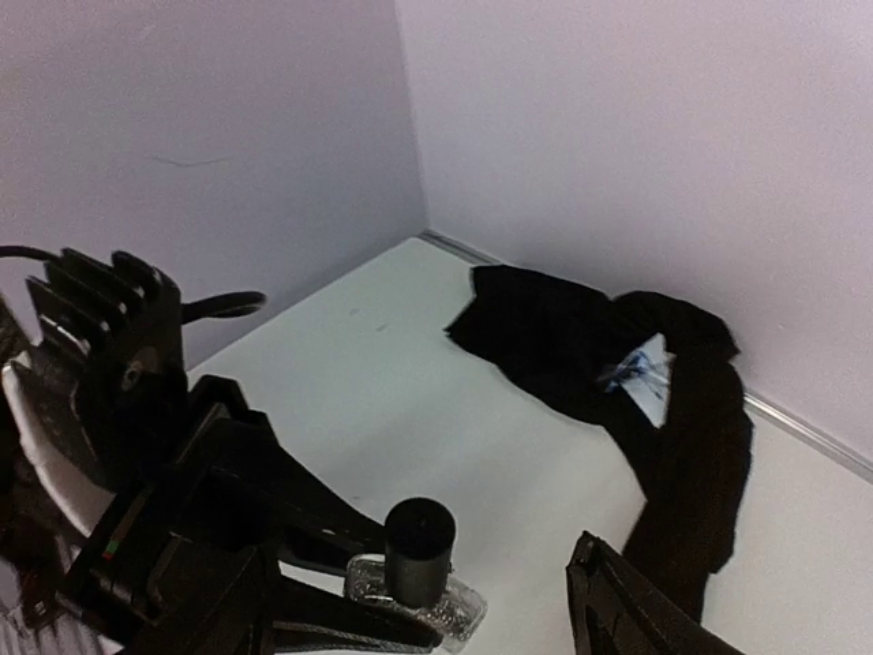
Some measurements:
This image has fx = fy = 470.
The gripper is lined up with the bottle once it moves 6mm left and 13mm down.
